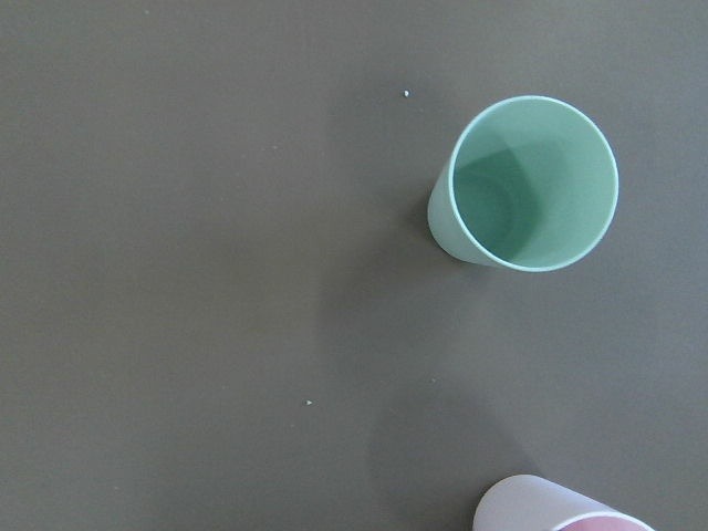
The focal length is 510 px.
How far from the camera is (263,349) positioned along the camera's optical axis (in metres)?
0.280

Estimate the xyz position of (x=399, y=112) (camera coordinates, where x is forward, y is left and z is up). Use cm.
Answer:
(29.5, -2.6, 9.0)

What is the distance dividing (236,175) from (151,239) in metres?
0.058

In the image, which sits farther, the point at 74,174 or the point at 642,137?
the point at 642,137

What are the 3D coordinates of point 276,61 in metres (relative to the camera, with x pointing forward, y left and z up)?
(0.292, 0.045, 0.118)

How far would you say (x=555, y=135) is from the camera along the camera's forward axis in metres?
0.238

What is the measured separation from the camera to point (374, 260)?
0.288 m

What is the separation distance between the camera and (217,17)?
291 mm

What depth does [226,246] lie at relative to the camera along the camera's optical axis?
0.926ft

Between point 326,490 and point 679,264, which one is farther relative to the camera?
point 679,264

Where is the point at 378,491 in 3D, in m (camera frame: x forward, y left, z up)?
(0.278, -0.013, -0.121)

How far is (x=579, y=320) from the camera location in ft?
0.965

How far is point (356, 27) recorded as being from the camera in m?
0.297

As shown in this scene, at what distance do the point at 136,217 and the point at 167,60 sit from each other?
3.55 inches

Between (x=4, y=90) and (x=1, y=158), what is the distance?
0.126ft

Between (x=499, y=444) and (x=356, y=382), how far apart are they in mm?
87

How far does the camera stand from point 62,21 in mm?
285

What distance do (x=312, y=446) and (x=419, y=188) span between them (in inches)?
6.07

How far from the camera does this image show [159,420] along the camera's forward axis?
0.895 feet

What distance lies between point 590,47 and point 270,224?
0.218 metres

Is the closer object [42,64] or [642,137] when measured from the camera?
[42,64]
